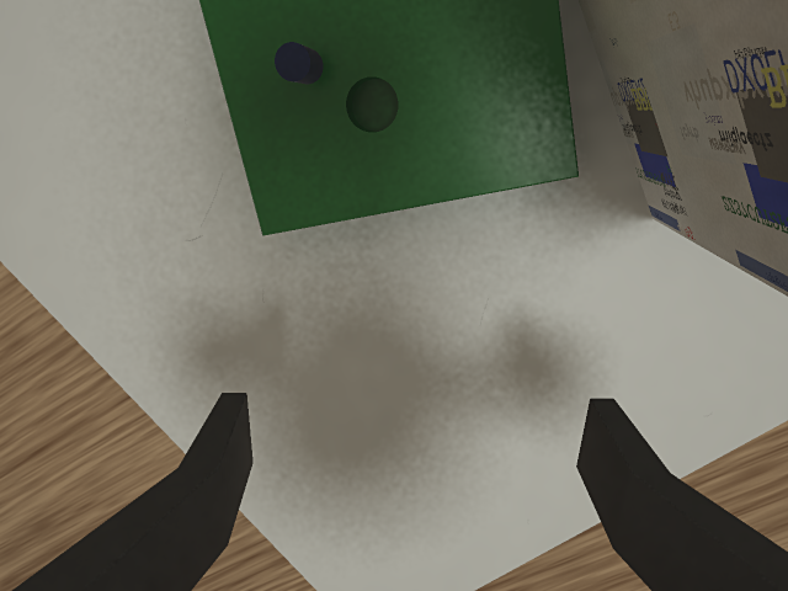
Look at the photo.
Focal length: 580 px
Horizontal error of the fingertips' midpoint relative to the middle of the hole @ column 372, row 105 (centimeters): 7.7 centimeters
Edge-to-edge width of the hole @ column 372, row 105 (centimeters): 1.6 centimeters
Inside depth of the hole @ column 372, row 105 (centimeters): 0.9 centimeters
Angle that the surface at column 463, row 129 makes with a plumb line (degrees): 90°
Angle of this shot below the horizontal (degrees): 71°
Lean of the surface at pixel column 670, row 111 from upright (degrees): 0°
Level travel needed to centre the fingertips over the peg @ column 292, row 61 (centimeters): 9.4 centimeters
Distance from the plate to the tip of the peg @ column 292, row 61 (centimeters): 1.4 centimeters
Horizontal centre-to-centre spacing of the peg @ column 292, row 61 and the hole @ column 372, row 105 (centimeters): 2.2 centimeters
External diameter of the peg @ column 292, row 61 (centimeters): 1.0 centimeters
